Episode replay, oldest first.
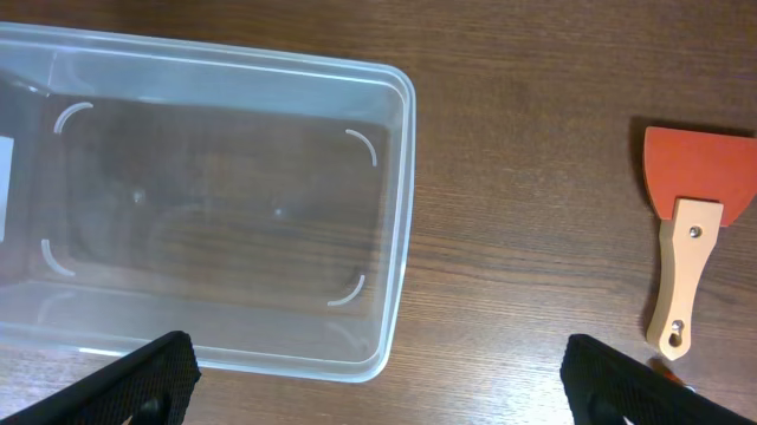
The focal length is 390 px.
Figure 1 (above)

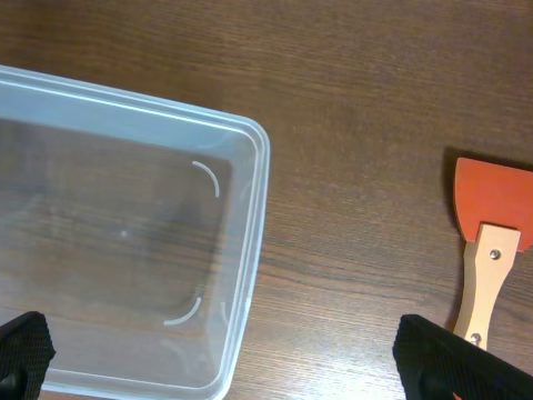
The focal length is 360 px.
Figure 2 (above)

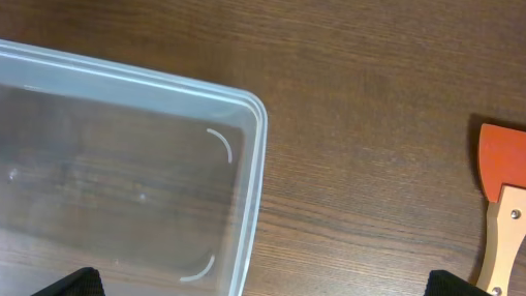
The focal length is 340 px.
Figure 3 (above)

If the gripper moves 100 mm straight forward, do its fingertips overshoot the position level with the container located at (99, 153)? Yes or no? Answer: no
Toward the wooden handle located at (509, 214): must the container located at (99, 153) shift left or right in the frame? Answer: right
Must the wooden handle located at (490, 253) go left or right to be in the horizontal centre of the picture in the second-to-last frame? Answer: left
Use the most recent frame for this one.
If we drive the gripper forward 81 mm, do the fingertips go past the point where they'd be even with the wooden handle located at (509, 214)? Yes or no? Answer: no
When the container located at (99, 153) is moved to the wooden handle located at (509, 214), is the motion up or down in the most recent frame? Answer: down
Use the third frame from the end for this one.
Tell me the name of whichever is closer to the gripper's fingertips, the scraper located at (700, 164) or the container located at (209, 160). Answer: the container
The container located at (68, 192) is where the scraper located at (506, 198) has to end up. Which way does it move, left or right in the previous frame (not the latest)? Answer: left
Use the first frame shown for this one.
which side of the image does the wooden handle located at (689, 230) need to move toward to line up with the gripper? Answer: left
